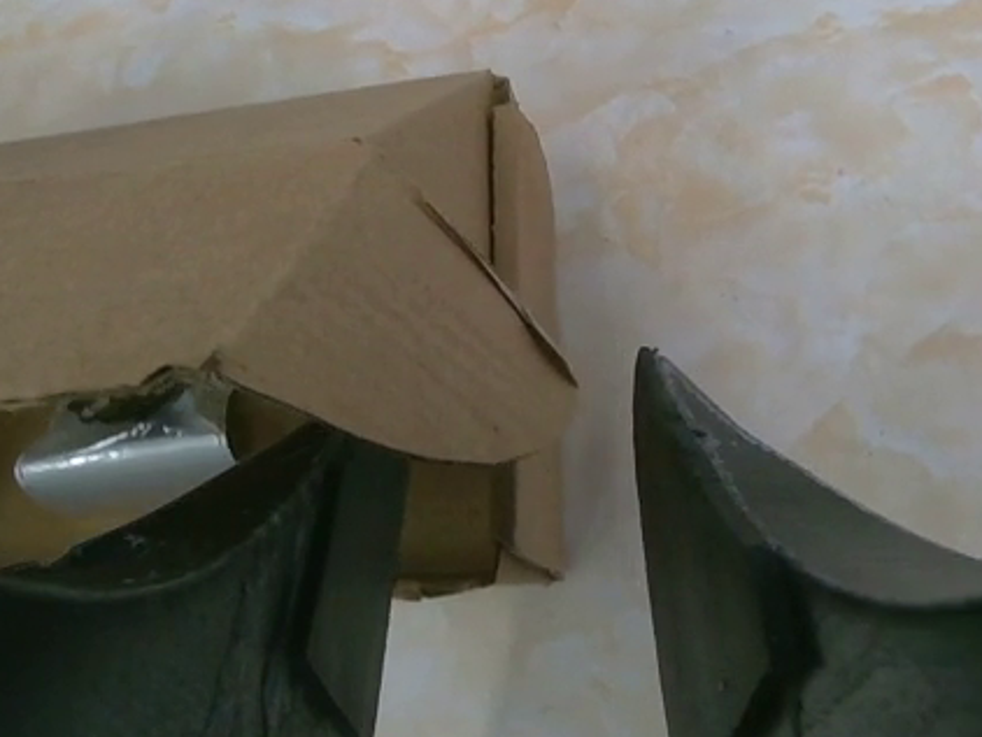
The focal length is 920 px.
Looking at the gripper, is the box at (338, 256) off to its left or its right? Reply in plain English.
Left, no doubt.
